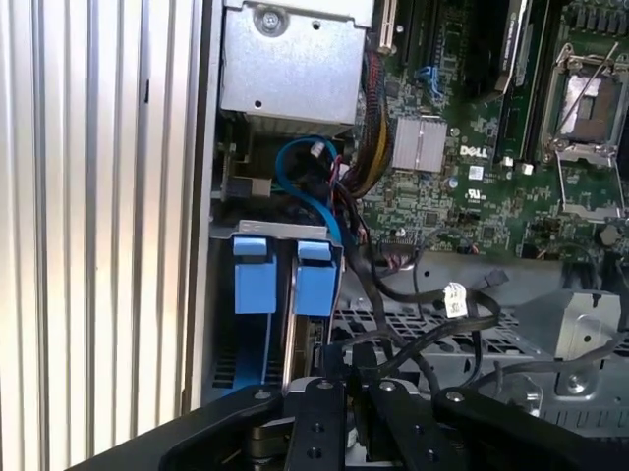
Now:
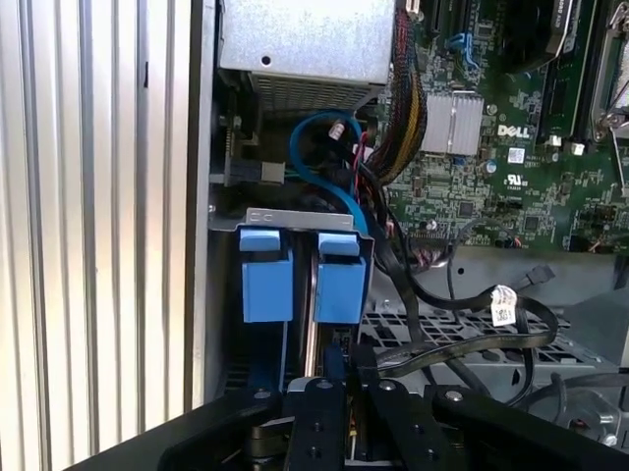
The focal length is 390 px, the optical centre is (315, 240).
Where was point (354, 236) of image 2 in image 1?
[327, 245]
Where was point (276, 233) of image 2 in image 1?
[263, 240]
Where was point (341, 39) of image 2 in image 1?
[318, 88]
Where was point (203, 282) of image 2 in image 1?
[204, 280]
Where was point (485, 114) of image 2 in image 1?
[448, 136]
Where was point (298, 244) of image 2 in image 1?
[281, 249]
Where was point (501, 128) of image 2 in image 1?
[463, 148]
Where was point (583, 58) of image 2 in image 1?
[530, 92]
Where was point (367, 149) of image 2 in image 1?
[342, 167]
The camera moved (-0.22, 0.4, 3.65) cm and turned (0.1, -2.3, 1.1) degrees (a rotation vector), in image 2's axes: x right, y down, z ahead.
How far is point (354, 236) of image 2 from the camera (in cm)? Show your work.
In image 1: (327, 245)
Lens distortion: small
With the camera's turn undone = (327, 245) rotated by (-0.1, 2.3, -1.1) degrees = (343, 245)
Shift in x = 343 - 354 = -11 px
Pixels from centre = 343 - 315 = 28 px
Depth = (focal length * move right - pixels from centre * move ahead) / shift = (390 * (-0.22) - 28 * 3.65) / (-11) = (-85.8 - 102.2) / (-11) = -188 / (-11) = 17.1 cm
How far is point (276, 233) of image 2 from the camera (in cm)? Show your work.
In image 1: (263, 240)
Lens distortion: small
With the camera's turn undone = (263, 240) rotated by (-0.1, 2.3, -1.1) degrees = (279, 242)
Shift in y = 242 - 233 = 9 px, too small to triangulate
Estimated depth: about 16.0 cm
